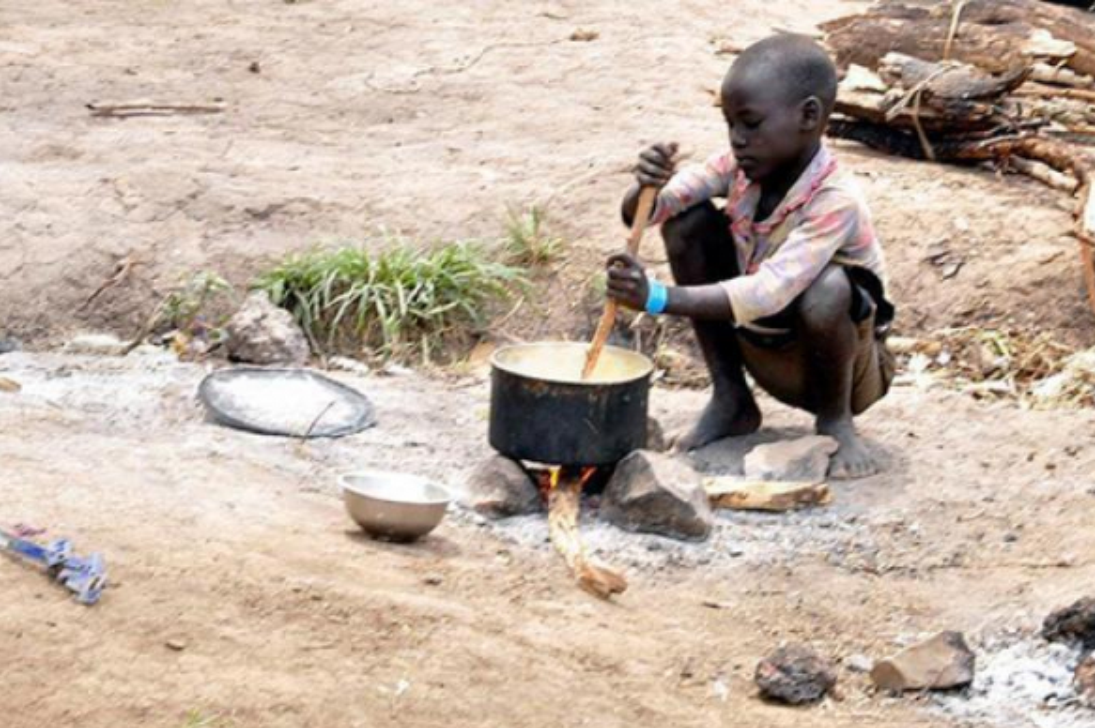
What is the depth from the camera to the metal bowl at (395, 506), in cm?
443.4
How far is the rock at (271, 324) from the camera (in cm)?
609.4
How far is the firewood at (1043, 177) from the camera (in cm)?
706.6
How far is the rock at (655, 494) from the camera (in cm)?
470.3
